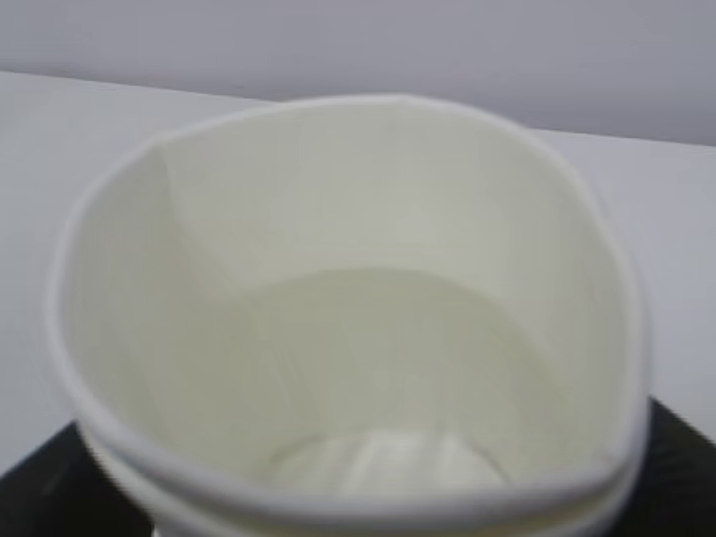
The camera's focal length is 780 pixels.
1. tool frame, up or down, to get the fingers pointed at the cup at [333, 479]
Shift down.
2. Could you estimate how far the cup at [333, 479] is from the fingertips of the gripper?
Something like 1.7in.
